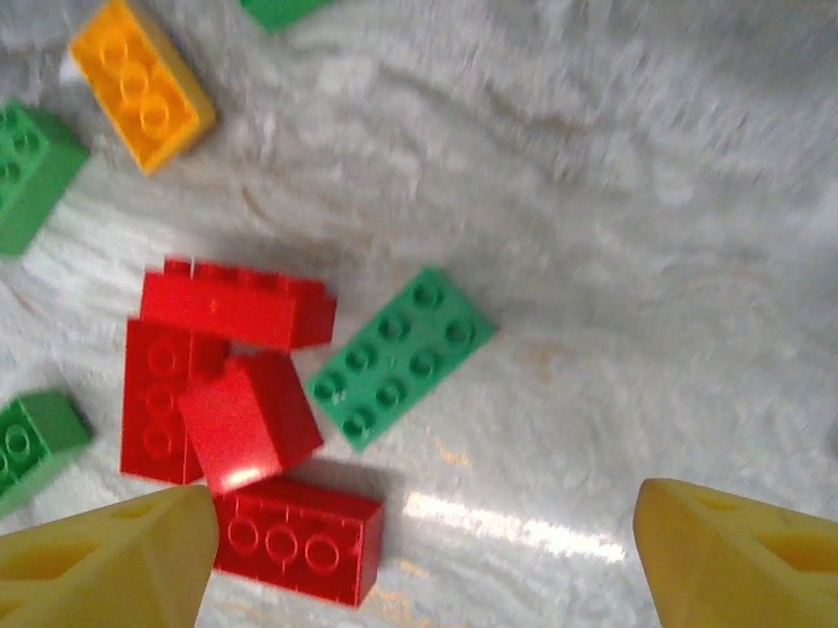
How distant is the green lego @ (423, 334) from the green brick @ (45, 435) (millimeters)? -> 171 millimetres.
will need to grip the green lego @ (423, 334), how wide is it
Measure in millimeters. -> 31 millimetres.
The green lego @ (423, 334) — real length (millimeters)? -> 64 millimetres.
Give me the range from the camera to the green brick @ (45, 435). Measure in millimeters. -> 213 millimetres.
